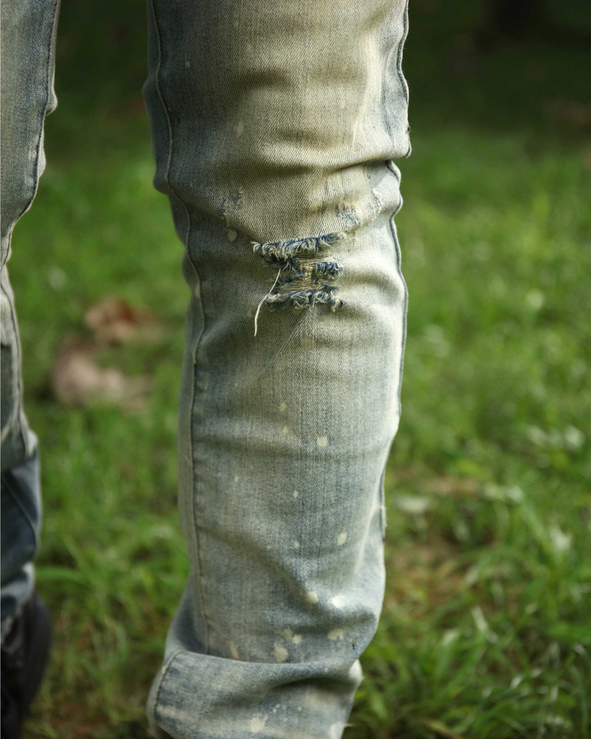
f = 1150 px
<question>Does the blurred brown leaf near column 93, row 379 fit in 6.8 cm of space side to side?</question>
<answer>No.</answer>
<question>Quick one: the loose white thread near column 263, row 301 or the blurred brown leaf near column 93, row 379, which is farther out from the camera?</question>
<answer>The blurred brown leaf.</answer>
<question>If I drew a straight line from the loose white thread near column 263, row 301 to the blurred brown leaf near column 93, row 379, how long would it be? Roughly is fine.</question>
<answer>89 cm.</answer>
